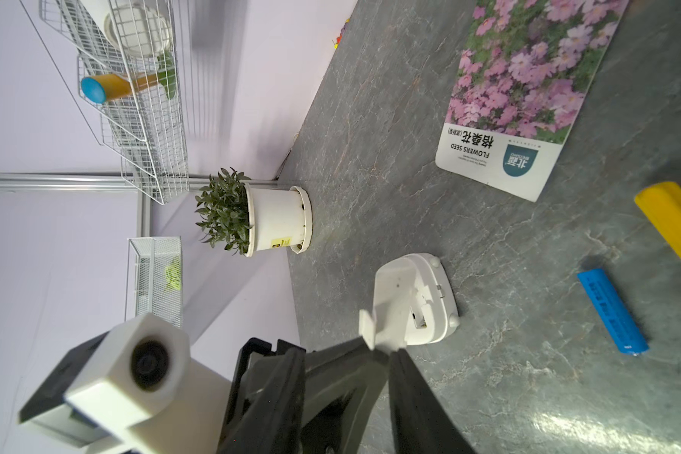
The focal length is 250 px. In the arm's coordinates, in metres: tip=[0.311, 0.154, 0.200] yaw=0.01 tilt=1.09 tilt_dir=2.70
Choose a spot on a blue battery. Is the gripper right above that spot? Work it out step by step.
Blue battery: pixel (611, 310)
Going straight down, the gripper lands at: (568, 285)
Offset right in the picture ~ 0.026 m
Offset up in the picture ~ -0.006 m
Picture right, in the arm's axes = (cos(yaw), sin(yaw)) = (cos(0.01), sin(0.01)) = (1.000, 0.010)
Picture up, in the arm's axes = (-sin(yaw), cos(yaw)) = (-0.010, 1.000)
Move = offset right * picture right + offset up * picture up = 0.026 * (1.000, 0.010) + (-0.006) * (-0.010, 1.000) = (0.026, -0.006) m
Target = tip + move = (0.311, 0.154) + (0.026, -0.006) = (0.337, 0.148) m
Length of the move = sqrt(0.026**2 + (-0.006)**2) = 0.027 m
Lined up (within 0.02 m)? 0.027 >= 0.02, so no
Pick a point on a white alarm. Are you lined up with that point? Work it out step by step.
White alarm: pixel (431, 299)
Going straight down, the gripper lands at: (568, 285)
Offset right in the picture ~ -0.098 m
Offset up in the picture ~ -0.034 m
Picture right, in the arm's axes = (cos(yaw), sin(yaw)) = (cos(0.01), sin(0.01)) = (1.000, 0.010)
Picture up, in the arm's axes = (-sin(yaw), cos(yaw)) = (-0.010, 1.000)
Move = offset right * picture right + offset up * picture up = -0.098 * (1.000, 0.010) + (-0.034) * (-0.010, 1.000) = (-0.098, -0.035) m
Target = tip + move = (0.311, 0.154) + (-0.098, -0.035) = (0.213, 0.119) m
Length of the move = sqrt((-0.098)**2 + (-0.035)**2) = 0.104 m
Lined up (within 0.02 m)? 0.104 >= 0.02, so no
